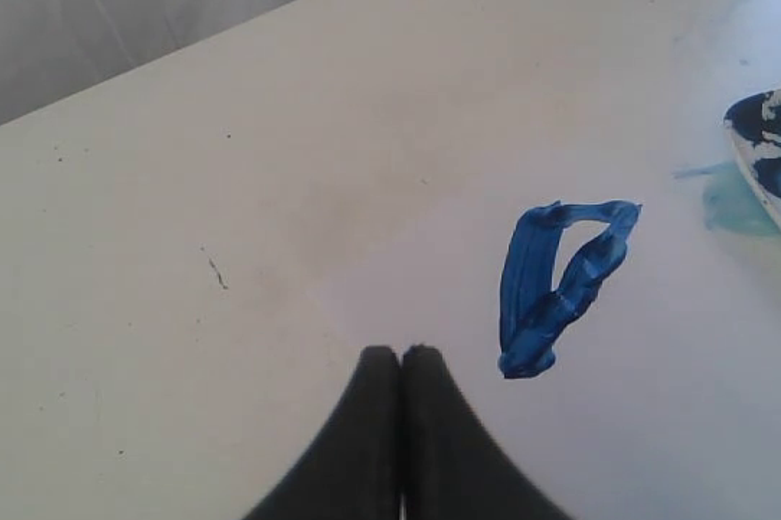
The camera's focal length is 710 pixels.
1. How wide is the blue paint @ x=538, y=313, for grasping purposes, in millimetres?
Approximately 53 millimetres.
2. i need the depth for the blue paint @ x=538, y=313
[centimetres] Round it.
About 39 centimetres.
